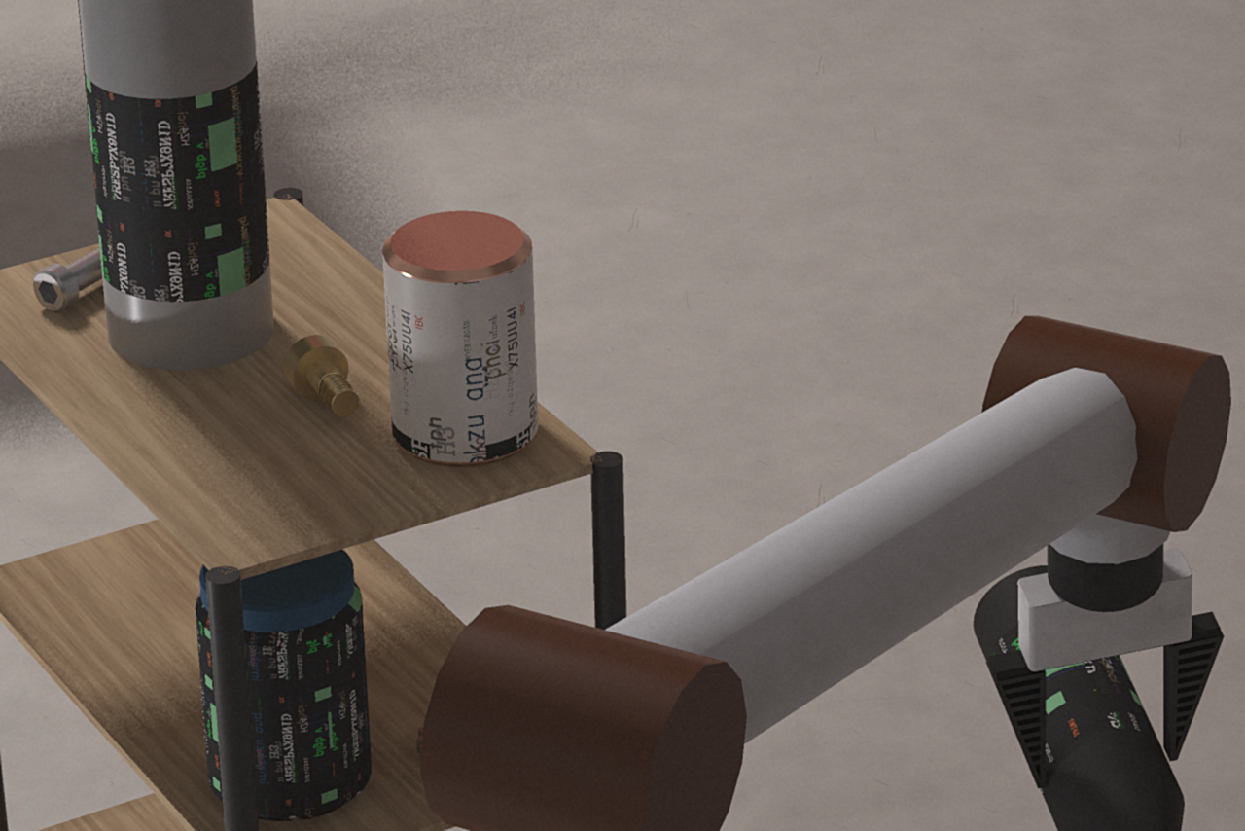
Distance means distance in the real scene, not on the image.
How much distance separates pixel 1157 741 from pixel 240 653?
0.695 metres

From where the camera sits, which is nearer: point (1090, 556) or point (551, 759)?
point (551, 759)

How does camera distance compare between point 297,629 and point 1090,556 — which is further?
point 1090,556

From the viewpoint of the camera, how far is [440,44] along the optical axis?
4017 millimetres

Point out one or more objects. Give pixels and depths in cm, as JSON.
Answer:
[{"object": "jar", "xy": [298, 687], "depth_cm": 221.6}, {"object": "can", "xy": [461, 338], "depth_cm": 216.9}]

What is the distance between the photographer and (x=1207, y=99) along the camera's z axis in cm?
387.9

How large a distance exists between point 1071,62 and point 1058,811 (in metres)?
1.479

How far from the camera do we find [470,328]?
2.167 metres

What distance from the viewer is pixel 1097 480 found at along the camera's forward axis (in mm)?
2341

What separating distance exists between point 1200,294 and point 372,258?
677mm

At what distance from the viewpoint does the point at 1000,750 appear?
297.6 cm

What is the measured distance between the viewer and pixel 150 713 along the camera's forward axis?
2.352m

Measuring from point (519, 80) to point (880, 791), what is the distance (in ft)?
3.863

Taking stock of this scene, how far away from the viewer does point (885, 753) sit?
2.976 metres

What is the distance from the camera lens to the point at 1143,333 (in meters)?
3.498

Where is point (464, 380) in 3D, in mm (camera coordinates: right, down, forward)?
(-78, -17, 2181)

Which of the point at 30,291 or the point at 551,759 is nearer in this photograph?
the point at 551,759

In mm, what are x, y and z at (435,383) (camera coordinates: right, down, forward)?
(-92, -16, 2184)
